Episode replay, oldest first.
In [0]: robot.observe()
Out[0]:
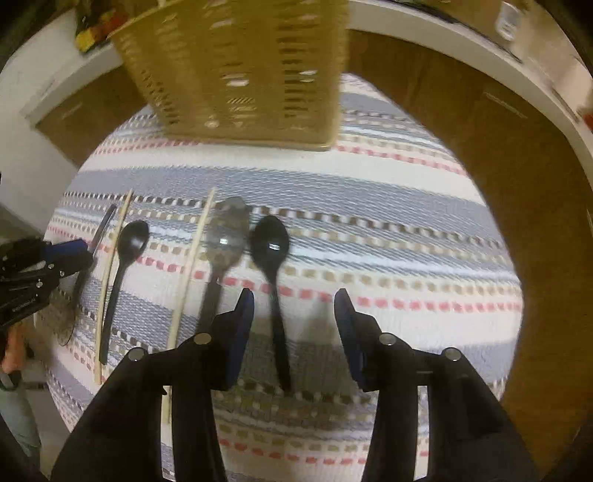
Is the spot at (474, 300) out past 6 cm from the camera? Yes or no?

Yes

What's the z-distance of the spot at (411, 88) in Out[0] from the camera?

29.4 cm

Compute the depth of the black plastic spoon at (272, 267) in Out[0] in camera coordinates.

15.6 cm

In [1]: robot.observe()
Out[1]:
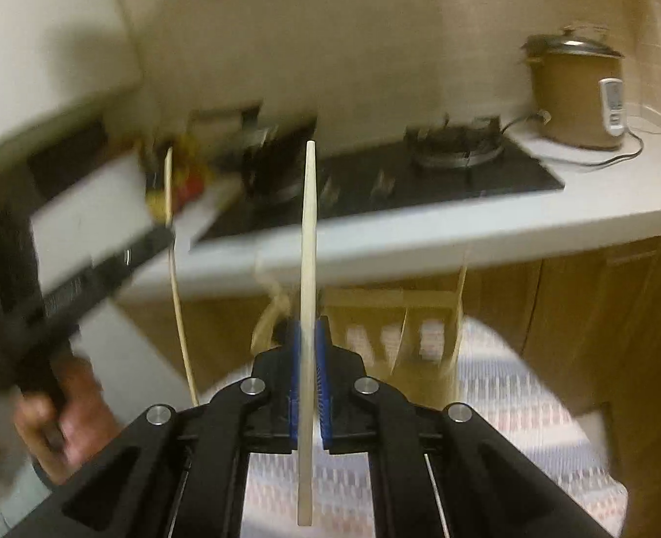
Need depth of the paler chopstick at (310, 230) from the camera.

14.3 cm

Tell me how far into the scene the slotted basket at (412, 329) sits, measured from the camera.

27.1 cm

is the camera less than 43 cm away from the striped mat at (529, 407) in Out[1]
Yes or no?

Yes

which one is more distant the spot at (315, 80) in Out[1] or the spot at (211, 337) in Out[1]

The spot at (315, 80) in Out[1]

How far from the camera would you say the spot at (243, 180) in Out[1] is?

75.0 cm

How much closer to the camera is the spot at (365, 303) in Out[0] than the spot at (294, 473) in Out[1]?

14.8 cm

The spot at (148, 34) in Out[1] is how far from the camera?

68.9 cm

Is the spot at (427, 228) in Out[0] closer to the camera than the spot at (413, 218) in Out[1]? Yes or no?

Yes

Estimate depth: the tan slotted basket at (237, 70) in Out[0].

12.0 cm

